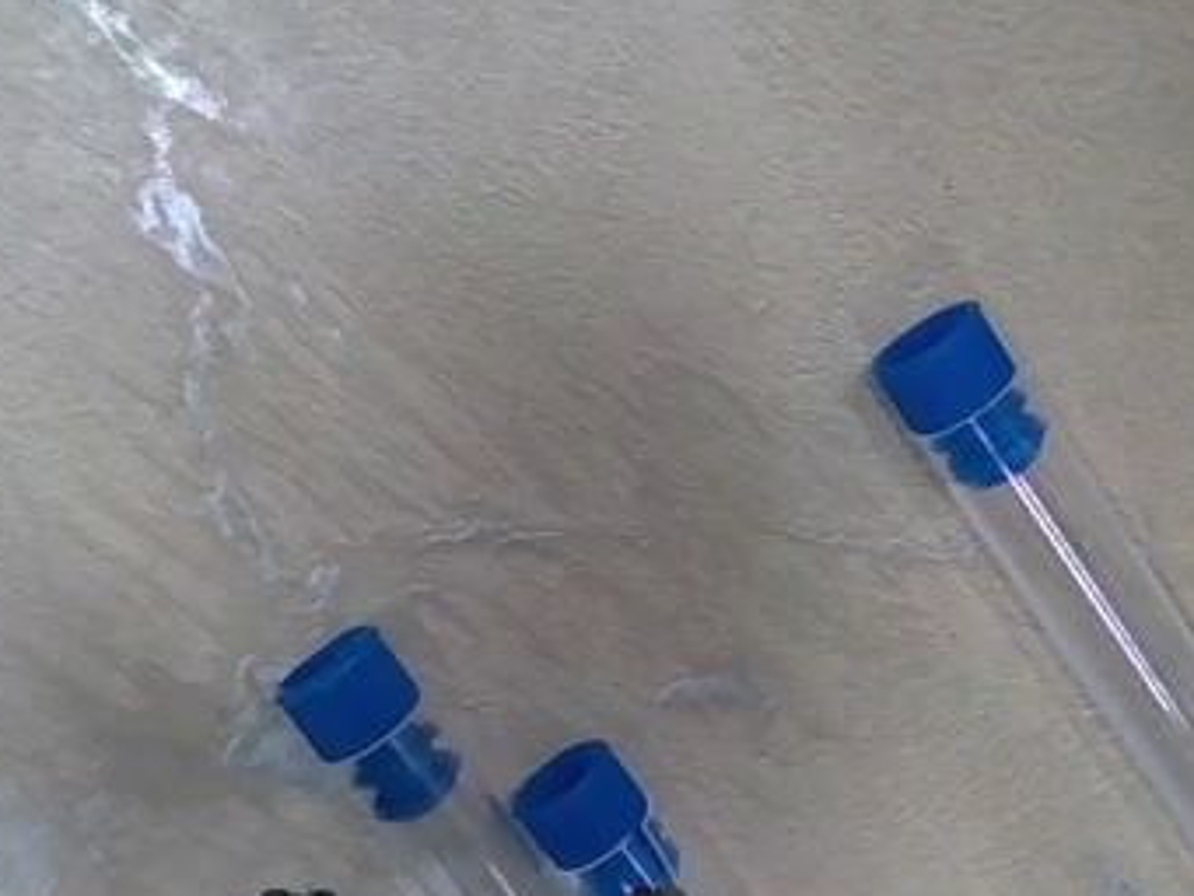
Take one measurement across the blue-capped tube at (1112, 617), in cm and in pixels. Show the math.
Actual span ≈ 1.4 cm
Edge pixels: (1060, 652), (1162, 584)
Span in pixels = √((1162 - 1060)² + (652 - 584)²) = 123 px
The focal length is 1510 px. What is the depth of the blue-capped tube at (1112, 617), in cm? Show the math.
Distance from the camera = focal length × actual span / span in pixels = 1510 × 1.4 / 123 = 17.2 cm
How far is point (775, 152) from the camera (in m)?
0.156
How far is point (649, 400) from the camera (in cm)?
16.0
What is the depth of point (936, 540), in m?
0.169
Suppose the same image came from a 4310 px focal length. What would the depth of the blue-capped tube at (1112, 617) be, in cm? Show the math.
Distance from the camera = focal length × actual span / span in pixels = 4310 × 1.4 / 123 = 49.1 cm
